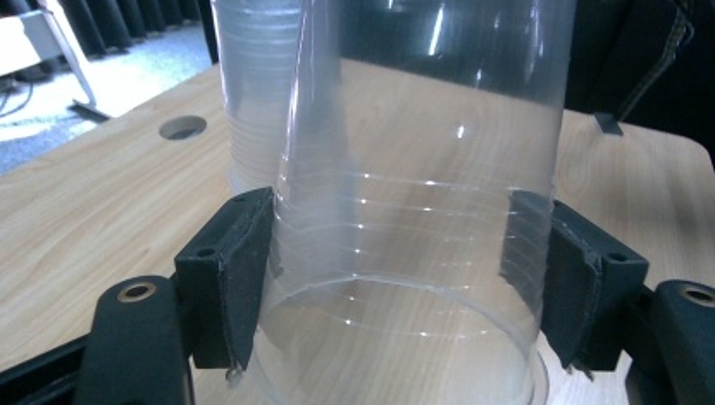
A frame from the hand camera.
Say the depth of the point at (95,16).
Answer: 184.6cm.
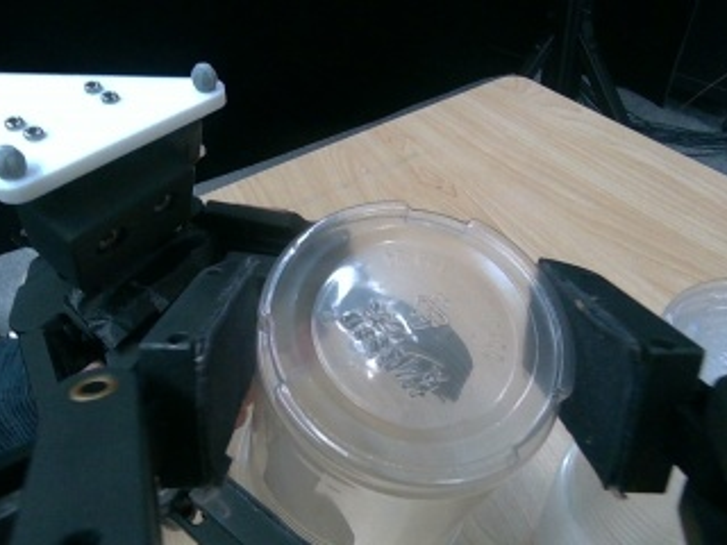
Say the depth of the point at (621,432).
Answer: 7.4cm.
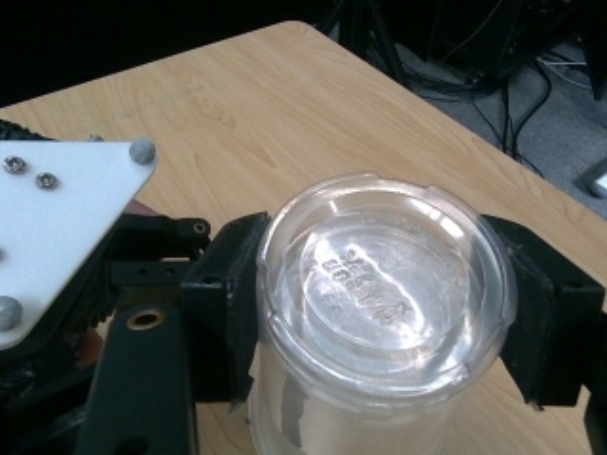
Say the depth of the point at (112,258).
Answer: 15.7cm.
